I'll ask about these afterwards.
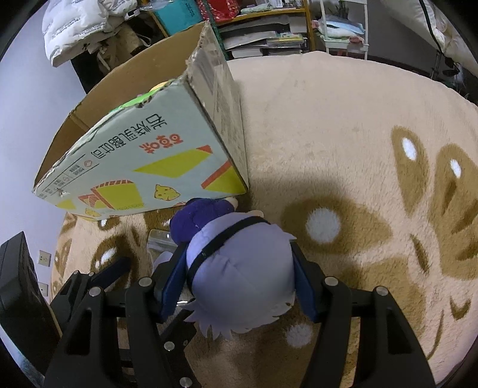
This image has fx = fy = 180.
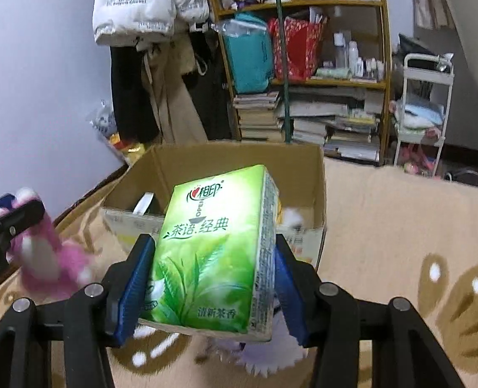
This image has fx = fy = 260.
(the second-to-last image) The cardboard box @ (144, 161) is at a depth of 9.6 centimeters.
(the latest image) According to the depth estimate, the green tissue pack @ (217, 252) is 9.5 centimeters from the camera.
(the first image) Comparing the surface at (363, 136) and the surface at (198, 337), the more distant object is the surface at (363, 136).
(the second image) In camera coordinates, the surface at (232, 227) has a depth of 10.0 centimeters.
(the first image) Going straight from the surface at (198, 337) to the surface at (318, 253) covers 11.9 centimeters.
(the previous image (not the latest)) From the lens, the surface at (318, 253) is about 12.1 centimeters away.
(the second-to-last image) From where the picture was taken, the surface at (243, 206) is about 15.1 centimeters away.
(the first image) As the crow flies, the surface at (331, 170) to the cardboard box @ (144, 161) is 14.1 centimeters.
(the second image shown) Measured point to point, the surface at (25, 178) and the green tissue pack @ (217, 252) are 121.3 centimeters apart.
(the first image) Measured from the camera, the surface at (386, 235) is 10.6 centimeters away.
